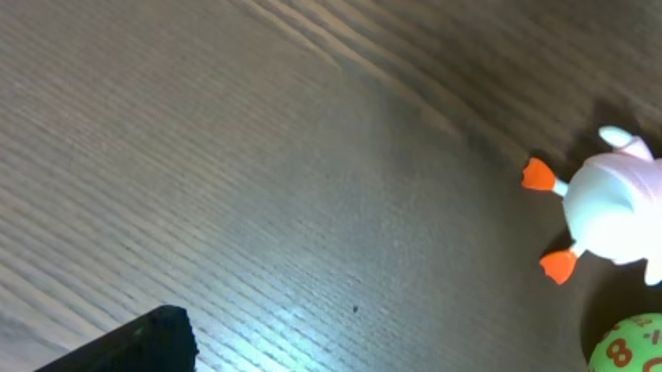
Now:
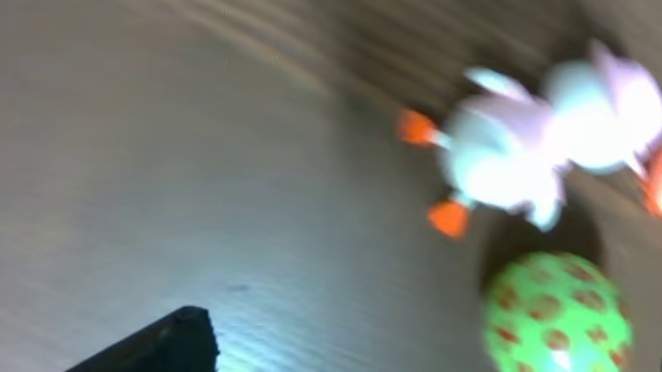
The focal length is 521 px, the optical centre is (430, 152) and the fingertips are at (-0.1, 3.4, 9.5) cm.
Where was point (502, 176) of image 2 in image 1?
[623, 233]
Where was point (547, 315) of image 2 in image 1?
out of view
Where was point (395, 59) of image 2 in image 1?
[520, 106]
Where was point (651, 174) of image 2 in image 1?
out of view
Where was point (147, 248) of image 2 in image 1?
[276, 259]
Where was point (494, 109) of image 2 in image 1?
[625, 168]
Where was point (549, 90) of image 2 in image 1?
out of view
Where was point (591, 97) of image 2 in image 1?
out of view
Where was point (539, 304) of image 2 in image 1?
[655, 365]
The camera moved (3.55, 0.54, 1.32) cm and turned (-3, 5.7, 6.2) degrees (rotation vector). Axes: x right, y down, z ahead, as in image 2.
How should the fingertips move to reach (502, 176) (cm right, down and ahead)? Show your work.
Same point in image 1: (623, 233)
Lens distortion: small
Without the rotation = (623, 233) rotated by (3, -5.7, -6.2) degrees = (571, 185)
Shift in x = 571 − 502 = 69 px
Pixels from centre = 571 − 430 = 141 px
Depth = (focal length × move right − pixels from centre × move ahead) ÷ shift = (521 × 3.55 − 141 × 1.32) ÷ 69 = (1849.55 − 186.12) ÷ 69 = 1663.43 ÷ 69 = 24.1 cm
Right of the camera = (x − centre x) × depth ÷ focal length = (502 − 430) × 24.1 ÷ 521 = 3.3 cm
Down from the camera = (y − centre y) × depth ÷ focal length = (176 − 152) × 24.1 ÷ 521 = 1.1 cm
Offset = (right, down, depth) − fingertips = (3.3, 1.1, 24.1) − (-0.1, 3.4, 9.5) = (3.4, -2.3, 14.6) cm
If I closed now, would that point be between the fingertips? no
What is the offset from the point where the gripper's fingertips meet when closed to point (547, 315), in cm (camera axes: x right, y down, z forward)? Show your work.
Same point in image 1: out of view, so can't triangulate
Depth by eye ≈ 21.4 cm
Right of the camera = (x − centre x) × depth ÷ focal length = (547 − 430) × 21.4 ÷ 521 = 4.8 cm
Down from the camera = (y − centre y) × depth ÷ focal length = (315 − 152) × 21.4 ÷ 521 = 6.7 cm
Offset = (right, down, depth) − fingertips = (4.8, 6.7, 21.4) − (-0.1, 3.4, 9.5) = (4.9, 3.3, 11.9) cm
If I closed now, would that point be between the fingertips? no
